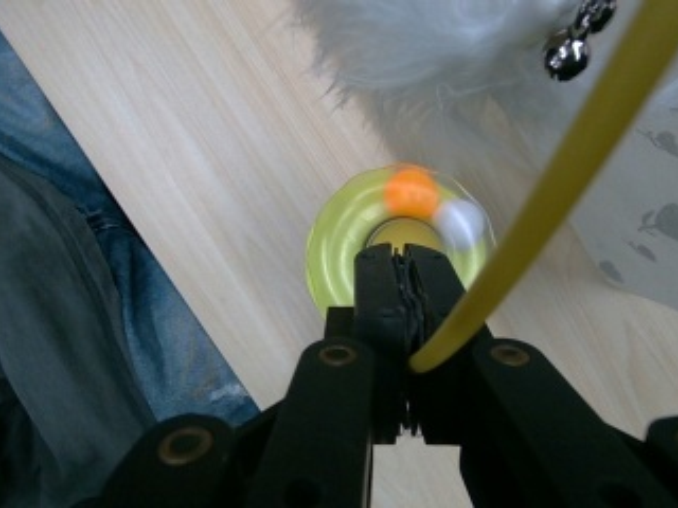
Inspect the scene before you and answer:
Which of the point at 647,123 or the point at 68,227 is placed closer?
the point at 647,123

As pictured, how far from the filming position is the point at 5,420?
0.350 metres

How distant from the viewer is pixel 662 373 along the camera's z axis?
317 millimetres

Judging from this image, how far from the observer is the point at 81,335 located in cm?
34.9

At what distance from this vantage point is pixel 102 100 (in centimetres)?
33.1

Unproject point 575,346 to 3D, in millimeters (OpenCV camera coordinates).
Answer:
(169, 66, 320)

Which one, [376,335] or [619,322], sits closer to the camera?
[376,335]

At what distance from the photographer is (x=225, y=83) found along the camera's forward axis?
1.058 ft

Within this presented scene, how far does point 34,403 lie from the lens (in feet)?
1.139

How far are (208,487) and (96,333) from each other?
35.1 cm

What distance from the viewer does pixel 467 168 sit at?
31.4cm

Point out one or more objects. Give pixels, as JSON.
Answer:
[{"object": "orange ball", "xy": [412, 193]}, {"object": "white ball", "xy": [460, 223]}, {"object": "small bell", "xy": [568, 58]}, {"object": "thin yellow wand", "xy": [556, 185]}, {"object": "yellow ring toy", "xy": [337, 240]}]

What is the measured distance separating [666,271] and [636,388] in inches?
5.26

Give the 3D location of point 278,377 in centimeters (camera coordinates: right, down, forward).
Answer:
(-4.4, 9.1, 34.0)

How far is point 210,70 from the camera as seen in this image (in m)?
0.323

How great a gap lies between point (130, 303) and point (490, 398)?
367 millimetres

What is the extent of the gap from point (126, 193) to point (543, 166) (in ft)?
0.964

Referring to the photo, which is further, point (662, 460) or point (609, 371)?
point (609, 371)
